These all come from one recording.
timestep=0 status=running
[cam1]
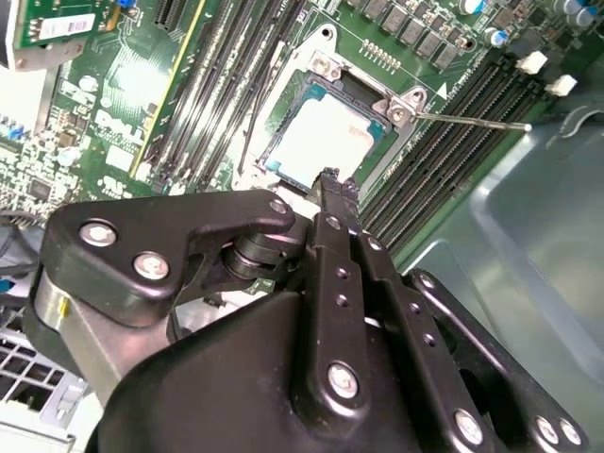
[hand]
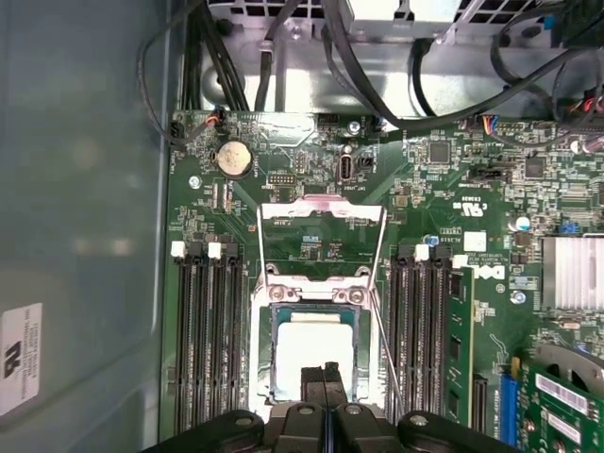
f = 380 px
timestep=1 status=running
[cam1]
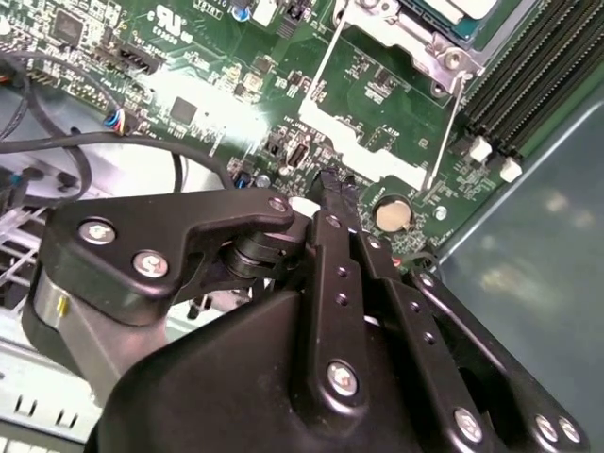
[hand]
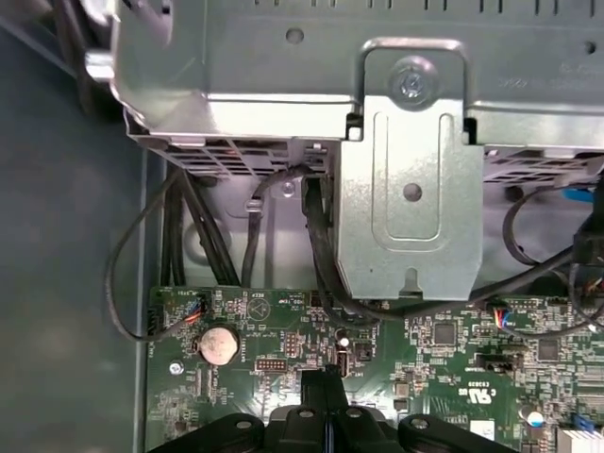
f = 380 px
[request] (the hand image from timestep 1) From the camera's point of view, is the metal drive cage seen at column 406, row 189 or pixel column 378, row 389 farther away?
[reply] pixel column 378, row 389
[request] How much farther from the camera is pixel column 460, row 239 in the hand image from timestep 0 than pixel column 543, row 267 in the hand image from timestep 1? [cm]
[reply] 3.6 centimeters
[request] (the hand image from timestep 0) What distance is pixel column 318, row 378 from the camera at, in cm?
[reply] 14.3 centimeters
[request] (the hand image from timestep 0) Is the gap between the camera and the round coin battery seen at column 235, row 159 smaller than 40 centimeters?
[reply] yes
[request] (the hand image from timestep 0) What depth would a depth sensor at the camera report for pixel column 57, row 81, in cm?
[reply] 12.5 centimeters
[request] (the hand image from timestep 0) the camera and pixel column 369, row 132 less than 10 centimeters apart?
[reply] no
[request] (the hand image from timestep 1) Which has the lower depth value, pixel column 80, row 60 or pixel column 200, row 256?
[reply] pixel column 80, row 60
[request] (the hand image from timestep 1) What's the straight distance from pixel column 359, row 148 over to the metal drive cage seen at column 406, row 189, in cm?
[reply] 2.1 centimeters
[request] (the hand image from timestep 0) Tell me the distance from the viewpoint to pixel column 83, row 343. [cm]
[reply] 14.5 centimeters
